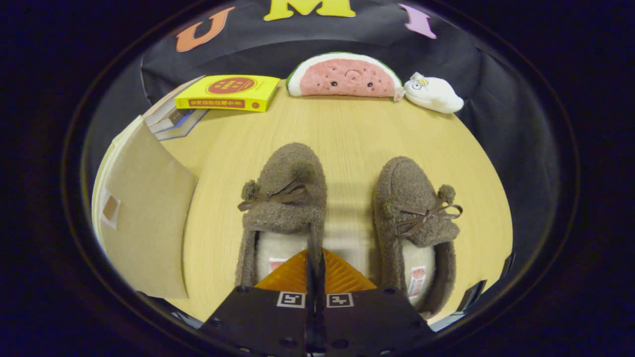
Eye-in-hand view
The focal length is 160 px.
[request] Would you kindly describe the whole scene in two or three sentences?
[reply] Two fuzzy brown shoes with bows sit side by side on a pale wooden table, with the gripper's orange fingers between them at the bottom. Behind them are a yellow box, a watermelon-slice plush and a small white item, while a beige panel-like object stands on the left. Colorful letters are attached to a dark backdrop at the top.
[request] How far into the scene is the wooden table at (348, 134), counting from the camera?
[reply] 10.7 inches
[request] Give the range difference of the point at (279, 116) relative to the point at (298, 271).
[reply] 8.0 inches
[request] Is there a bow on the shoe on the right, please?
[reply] Yes, the shoe on the right has a bow.
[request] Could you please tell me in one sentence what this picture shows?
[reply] It is a fisheye view from a gripper camera of a pair of brown slip-on shoes on a light wooden table, with a few colorful items behind them.
[request] So how far away from us is the point at (215, 150) in this picture?
[reply] 9.8 inches
